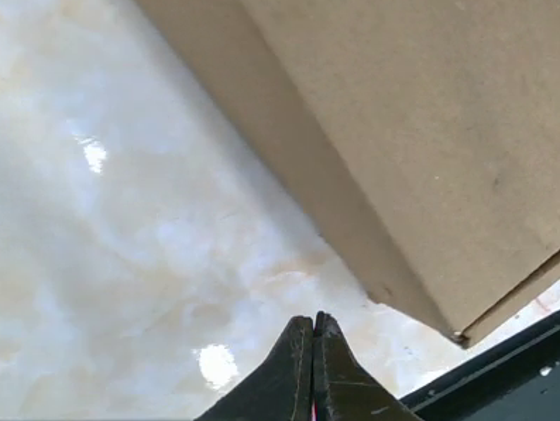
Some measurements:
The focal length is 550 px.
Work out whether point <477, 253> or point <335, 262> is the more distant one.
1) point <335, 262>
2) point <477, 253>
1
Work out whether point <492, 112> or point <57, 218> is the more distant one.
1) point <492, 112>
2) point <57, 218>
2
Work out whether point <490, 69> or point <88, 393> is the more distant one.
1) point <88, 393>
2) point <490, 69>
1
how far away is point <109, 187> from the camera in this shot
1) 0.17 m
2) 0.09 m
3) 0.29 m
4) 0.05 m
1
